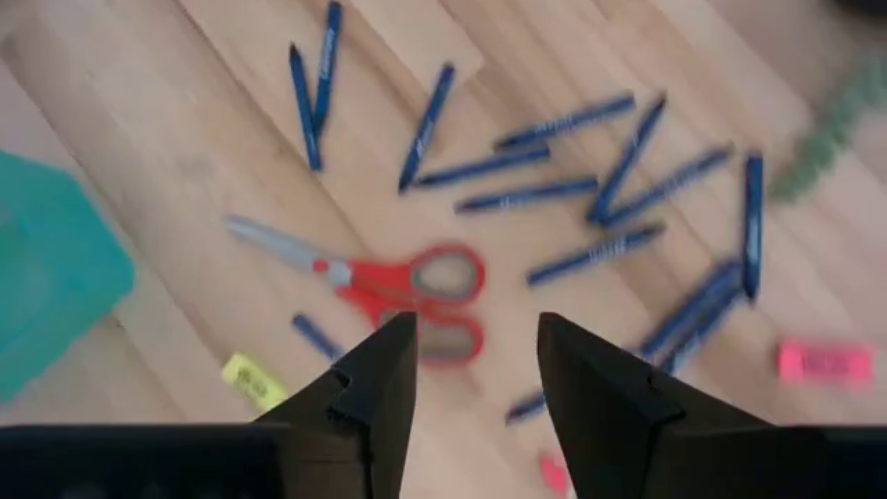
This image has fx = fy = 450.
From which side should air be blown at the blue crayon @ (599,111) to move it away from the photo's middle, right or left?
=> left
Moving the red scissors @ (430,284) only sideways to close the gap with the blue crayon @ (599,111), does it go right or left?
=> right
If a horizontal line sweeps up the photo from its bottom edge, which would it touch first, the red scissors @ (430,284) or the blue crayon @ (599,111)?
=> the red scissors
